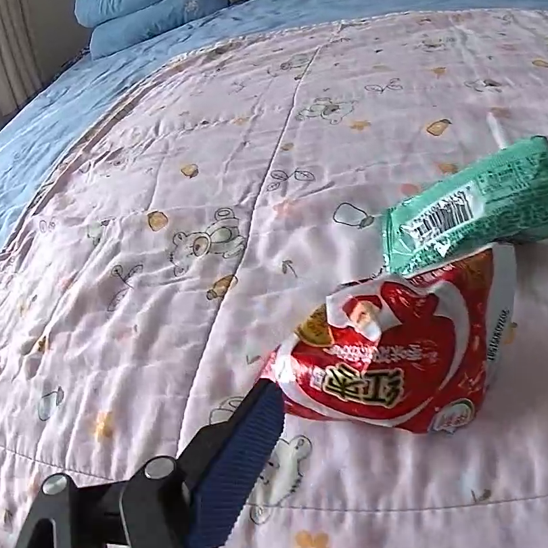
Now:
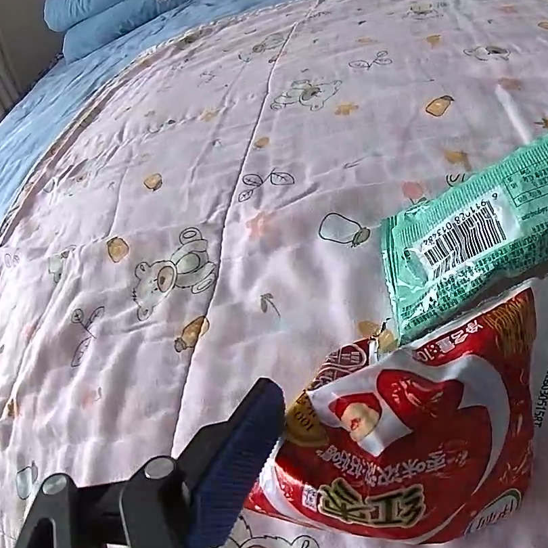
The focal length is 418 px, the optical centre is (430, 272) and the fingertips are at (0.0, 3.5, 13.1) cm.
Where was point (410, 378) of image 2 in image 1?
[403, 288]
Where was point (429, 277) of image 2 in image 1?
[416, 246]
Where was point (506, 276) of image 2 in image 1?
[472, 244]
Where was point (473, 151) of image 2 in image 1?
[462, 164]
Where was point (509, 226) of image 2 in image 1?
[476, 208]
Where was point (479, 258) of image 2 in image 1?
[453, 231]
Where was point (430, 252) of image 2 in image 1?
[418, 228]
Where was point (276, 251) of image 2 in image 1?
[297, 229]
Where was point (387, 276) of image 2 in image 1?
[384, 249]
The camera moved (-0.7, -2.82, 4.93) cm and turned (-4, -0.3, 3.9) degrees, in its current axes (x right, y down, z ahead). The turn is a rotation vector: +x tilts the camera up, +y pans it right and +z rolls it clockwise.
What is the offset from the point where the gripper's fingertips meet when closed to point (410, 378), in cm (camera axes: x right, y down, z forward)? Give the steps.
Same point in image 1: (403, 288)
Lens distortion: small
Without the rotation = (403, 288) rotated by (4, 0.3, -3.9) degrees = (405, 261)
Parallax in y = 261 - 378 = -117 px
Pixels from centre = 261 - 272 = -11 px
Depth = (focal length × move down - pixels from centre × move ahead) / parallax = (418 × (-2.82) - (-11) × 4.93) / (-117) = (-1178.76 - (-54.23)) / (-117) = -1124.53 / (-117) = 9.6 cm
Right of the camera = (x - centre x) × depth / focal length = (410 - 430) × 9.6 / 418 = -0.5 cm
Down from the camera = (y - centre y) × depth / focal length = (378 - 272) × 9.6 / 418 = 2.4 cm
From the fingertips = (right, down, depth) - fingertips = (-0.5, 2.4, 9.6) - (0.0, 3.5, 13.1) = (-0.5, -1.1, -3.5) cm
Is that point where the fingertips would close? no
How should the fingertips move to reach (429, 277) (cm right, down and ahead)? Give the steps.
Same point in image 1: (416, 246)
Lens distortion: small
Without the rotation = (416, 246) rotated by (4, 0.3, -3.9) degrees = (415, 218)
Parallax in y = 218 - 277 = -59 px
Pixels from centre = 218 - 272 = -54 px
Depth = (focal length × move down - pixels from centre × move ahead) / parallax = (418 × (-2.82) - (-54) × 4.93) / (-59) = (-1178.76 - (-266.22)) / (-59) = -912.54 / (-59) = 15.5 cm
Right of the camera = (x - centre x) × depth / focal length = (429 - 430) × 15.5 / 418 = 0.0 cm
Down from the camera = (y - centre y) × depth / focal length = (277 - 272) × 15.5 / 418 = 0.2 cm
From the fingertips = (right, down, depth) - fingertips = (0.0, 0.2, 15.5) - (0.0, 3.5, 13.1) = (0.0, -3.3, 2.4) cm
Is that point where the fingertips would close? no
